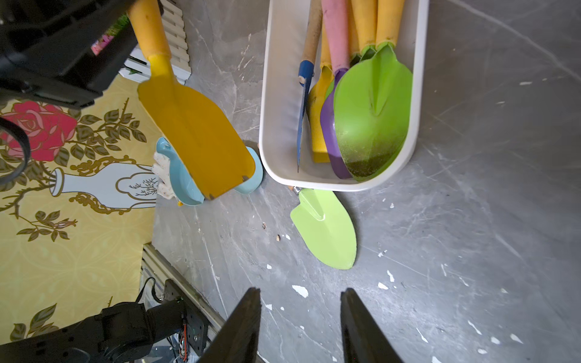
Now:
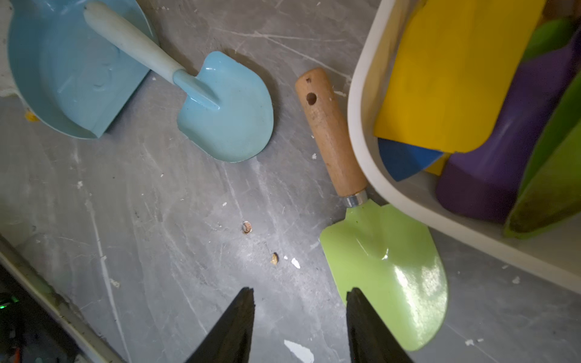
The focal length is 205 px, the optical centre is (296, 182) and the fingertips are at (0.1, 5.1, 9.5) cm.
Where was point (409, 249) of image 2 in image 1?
[331, 208]
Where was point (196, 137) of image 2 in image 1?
[236, 188]
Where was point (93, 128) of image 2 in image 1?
[200, 199]
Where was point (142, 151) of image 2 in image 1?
[219, 203]
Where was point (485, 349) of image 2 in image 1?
[390, 256]
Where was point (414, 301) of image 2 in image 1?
[341, 237]
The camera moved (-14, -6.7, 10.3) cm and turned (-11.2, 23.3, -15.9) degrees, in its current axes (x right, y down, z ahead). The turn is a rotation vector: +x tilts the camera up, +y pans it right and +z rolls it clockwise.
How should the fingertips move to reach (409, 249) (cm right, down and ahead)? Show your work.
In image 1: (331, 208)
Lens distortion: small
Without the rotation = (331, 208) rotated by (11.2, -23.3, 15.9) degrees = (244, 165)
Disparity in x = 244 - 409 = -165 px
Pixels from centre = 244 - 296 = -52 px
Depth = (focal length * move right - pixels from centre * move ahead) / disparity = (205 * (-14) - (-52) * 10.3) / (-165) = (-2870 - (-535.6)) / (-165) = -2334.4 / (-165) = 14.1 cm
Right of the camera: about 7.8 cm
Down from the camera: about 4.3 cm
From the fingertips = (right, down, depth) - fingertips = (7.8, 4.3, 14.1) - (0.1, 5.1, 9.5) = (7.7, -0.8, 4.6) cm
Is that point where the fingertips would close? no
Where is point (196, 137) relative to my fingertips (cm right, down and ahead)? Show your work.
In image 1: (236, 188)
Lens distortion: small
Without the rotation = (236, 188) rotated by (11.2, -23.3, 15.9) degrees = (132, 109)
Disparity in x = 132 - 196 = -64 px
Pixels from centre = 132 - 296 = -164 px
Depth = (focal length * move right - pixels from centre * move ahead) / disparity = (205 * (-14) - (-164) * 10.3) / (-64) = (-2870 - (-1689.2)) / (-64) = -1180.8 / (-64) = 18.4 cm
Right of the camera: about -8.9 cm
Down from the camera: about -3.7 cm
From the fingertips = (right, down, depth) - fingertips = (-8.9, -3.7, 18.4) - (0.1, 5.1, 9.5) = (-9.0, -8.8, 8.9) cm
Is that point where the fingertips would close? no
